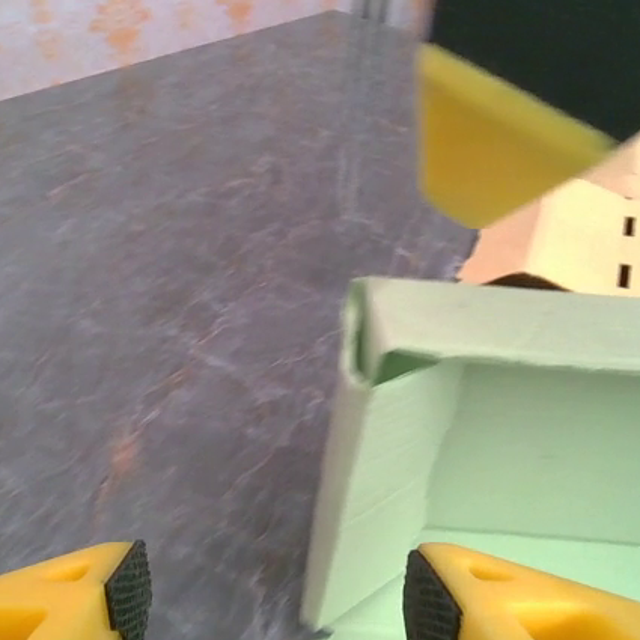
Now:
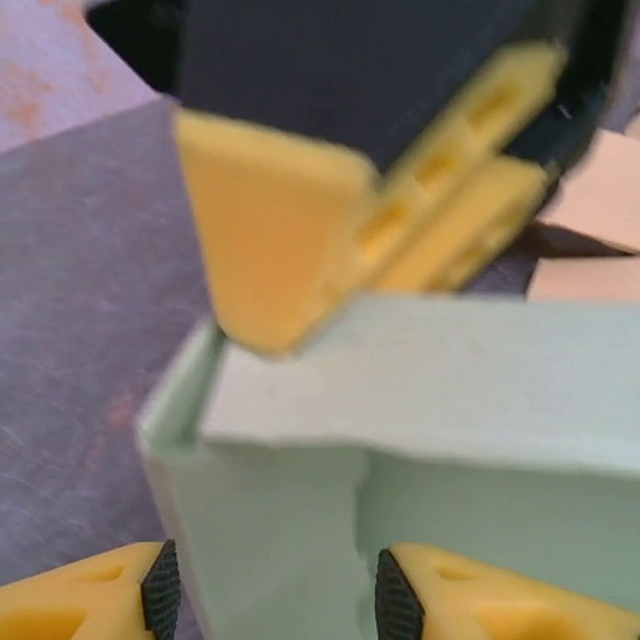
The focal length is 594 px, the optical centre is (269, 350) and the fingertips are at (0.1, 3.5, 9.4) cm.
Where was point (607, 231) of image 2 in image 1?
[575, 284]
